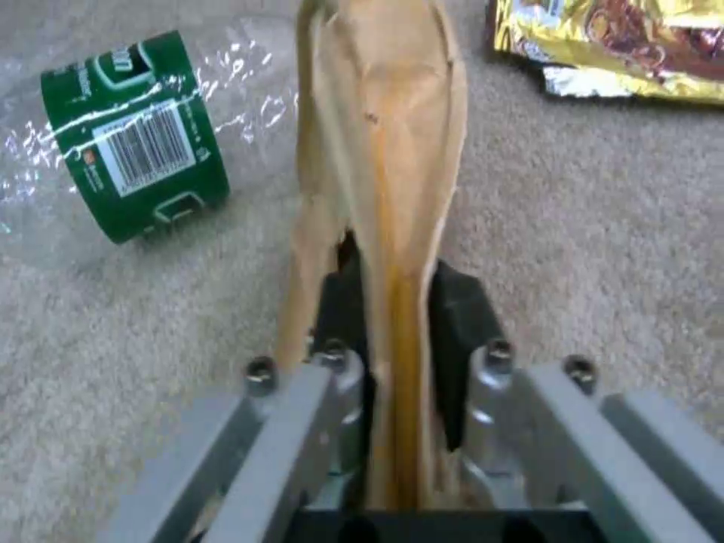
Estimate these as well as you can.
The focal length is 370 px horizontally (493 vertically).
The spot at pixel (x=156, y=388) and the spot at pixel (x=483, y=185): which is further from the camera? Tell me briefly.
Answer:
That would be the spot at pixel (x=483, y=185).
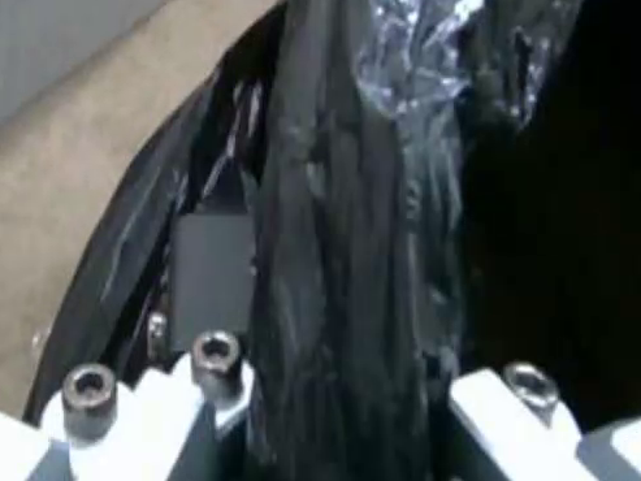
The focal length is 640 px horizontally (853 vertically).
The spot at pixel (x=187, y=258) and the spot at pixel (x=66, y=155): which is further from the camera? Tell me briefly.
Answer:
That would be the spot at pixel (x=66, y=155).
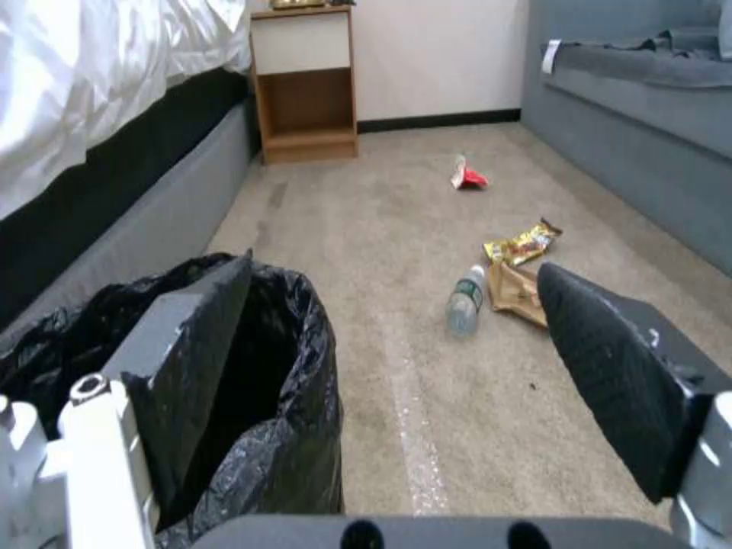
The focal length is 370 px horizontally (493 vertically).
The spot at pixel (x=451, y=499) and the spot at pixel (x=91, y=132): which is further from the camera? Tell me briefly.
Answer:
That would be the spot at pixel (x=91, y=132).
